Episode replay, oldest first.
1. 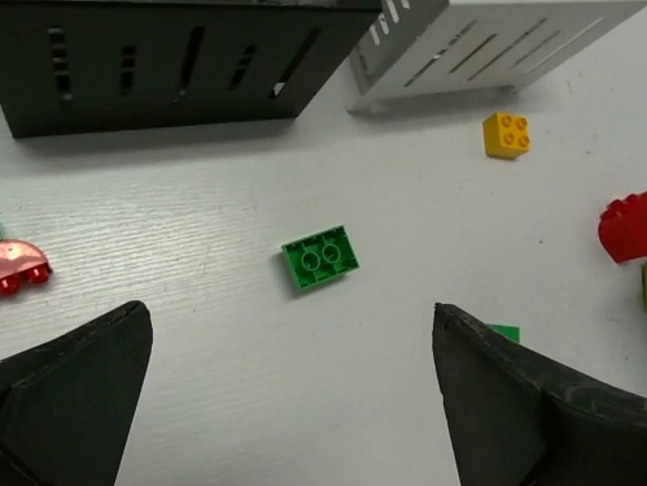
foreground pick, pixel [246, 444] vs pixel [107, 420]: pixel [107, 420]
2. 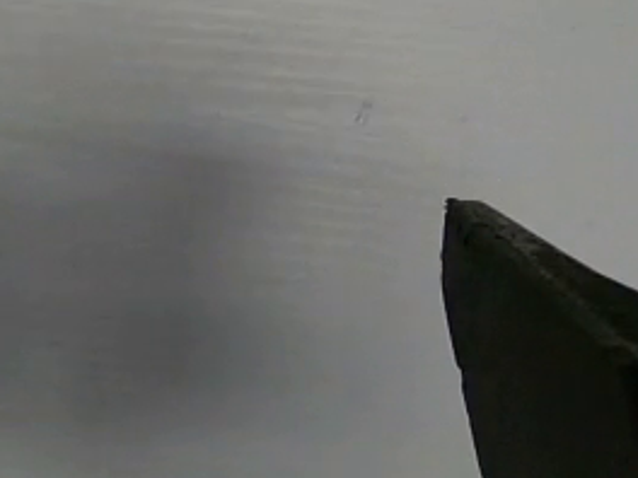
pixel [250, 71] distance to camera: 0.231 m
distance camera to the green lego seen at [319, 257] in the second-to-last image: 0.343 m
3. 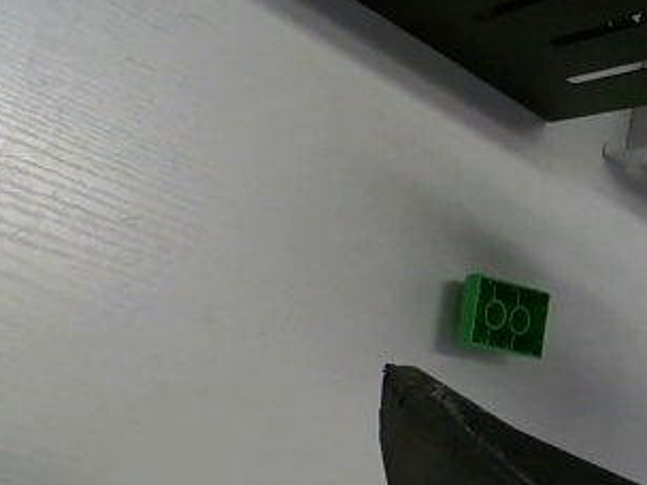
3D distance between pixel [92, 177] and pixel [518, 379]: 0.241 m
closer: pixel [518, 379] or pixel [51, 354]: pixel [51, 354]
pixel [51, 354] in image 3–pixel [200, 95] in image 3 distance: 0.117 m
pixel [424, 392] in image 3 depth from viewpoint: 0.129 m
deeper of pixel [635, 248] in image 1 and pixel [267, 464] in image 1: pixel [635, 248] in image 1
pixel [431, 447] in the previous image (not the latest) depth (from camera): 0.282 m
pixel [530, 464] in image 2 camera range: 0.115 m
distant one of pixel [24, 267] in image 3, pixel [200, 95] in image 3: pixel [200, 95] in image 3
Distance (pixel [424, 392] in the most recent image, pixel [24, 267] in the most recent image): 0.197 m
